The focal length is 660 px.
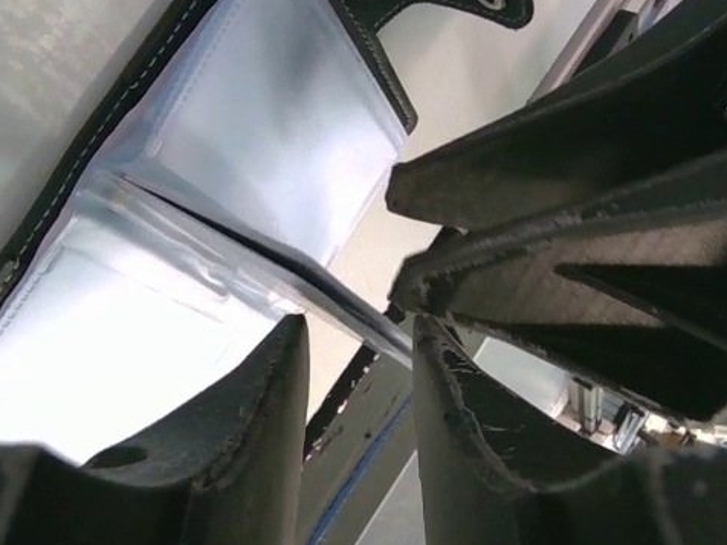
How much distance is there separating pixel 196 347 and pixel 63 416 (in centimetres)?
3.9

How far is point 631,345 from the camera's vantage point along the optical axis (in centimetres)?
15.8

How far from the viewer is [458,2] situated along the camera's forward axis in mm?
178

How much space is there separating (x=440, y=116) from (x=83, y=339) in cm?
15.8

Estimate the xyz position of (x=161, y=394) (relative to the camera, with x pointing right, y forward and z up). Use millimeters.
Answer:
(-58, 190, -35)

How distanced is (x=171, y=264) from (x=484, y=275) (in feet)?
0.257

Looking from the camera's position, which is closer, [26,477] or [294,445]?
[26,477]

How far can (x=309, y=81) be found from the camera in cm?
17.6

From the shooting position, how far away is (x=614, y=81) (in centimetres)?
15.9

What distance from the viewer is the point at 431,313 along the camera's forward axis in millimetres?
150

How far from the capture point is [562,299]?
148mm

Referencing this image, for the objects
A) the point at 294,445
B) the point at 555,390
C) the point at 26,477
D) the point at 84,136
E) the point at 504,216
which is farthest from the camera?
the point at 555,390

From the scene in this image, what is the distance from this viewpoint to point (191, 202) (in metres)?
0.154

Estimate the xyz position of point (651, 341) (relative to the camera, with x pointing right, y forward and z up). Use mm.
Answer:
(69, 158, -17)

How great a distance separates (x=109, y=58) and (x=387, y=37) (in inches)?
3.83

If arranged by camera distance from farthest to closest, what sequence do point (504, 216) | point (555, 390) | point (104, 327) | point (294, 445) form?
point (555, 390)
point (504, 216)
point (104, 327)
point (294, 445)

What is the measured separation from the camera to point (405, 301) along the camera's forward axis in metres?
0.149

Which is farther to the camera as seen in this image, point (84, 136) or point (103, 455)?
point (84, 136)

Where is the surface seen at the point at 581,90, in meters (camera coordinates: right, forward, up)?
(0.055, 0.163, 0.046)

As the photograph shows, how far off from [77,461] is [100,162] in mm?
86

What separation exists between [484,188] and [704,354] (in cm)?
6.8

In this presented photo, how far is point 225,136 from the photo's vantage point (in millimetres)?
159
